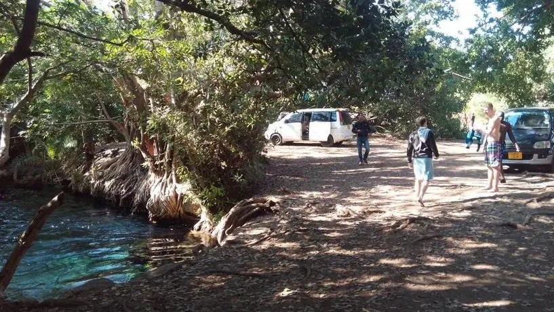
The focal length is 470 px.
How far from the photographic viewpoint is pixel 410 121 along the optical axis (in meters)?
28.8

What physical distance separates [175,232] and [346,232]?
5.98m

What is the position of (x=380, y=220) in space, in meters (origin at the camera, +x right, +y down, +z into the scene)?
(1.88, 1.18, 8.52)

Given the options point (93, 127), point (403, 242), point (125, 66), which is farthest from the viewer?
point (93, 127)

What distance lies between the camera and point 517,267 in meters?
5.81

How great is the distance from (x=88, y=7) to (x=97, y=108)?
961 cm

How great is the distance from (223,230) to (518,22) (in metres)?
10.9

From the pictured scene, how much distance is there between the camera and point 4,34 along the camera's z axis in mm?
9273

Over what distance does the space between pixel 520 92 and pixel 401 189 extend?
1592cm

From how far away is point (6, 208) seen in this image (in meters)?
15.8

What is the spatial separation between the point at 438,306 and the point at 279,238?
3.78 meters

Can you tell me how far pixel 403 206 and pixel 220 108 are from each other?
5052 mm

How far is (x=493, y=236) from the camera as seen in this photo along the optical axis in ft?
23.1

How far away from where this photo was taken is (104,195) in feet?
54.0

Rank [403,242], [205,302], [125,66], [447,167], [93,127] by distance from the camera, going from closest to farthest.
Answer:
[205,302], [403,242], [125,66], [447,167], [93,127]

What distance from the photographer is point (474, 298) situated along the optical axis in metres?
4.95

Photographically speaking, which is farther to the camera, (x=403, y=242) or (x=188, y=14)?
(x=188, y=14)

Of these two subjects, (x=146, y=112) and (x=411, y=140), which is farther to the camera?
(x=146, y=112)

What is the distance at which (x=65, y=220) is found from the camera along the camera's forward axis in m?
14.2

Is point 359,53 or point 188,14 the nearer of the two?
point 359,53

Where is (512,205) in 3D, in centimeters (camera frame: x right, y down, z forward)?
(438, 93, 870)

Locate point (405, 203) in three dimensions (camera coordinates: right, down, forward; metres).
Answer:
(2.72, 1.00, 9.88)

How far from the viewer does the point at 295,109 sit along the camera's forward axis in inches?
840
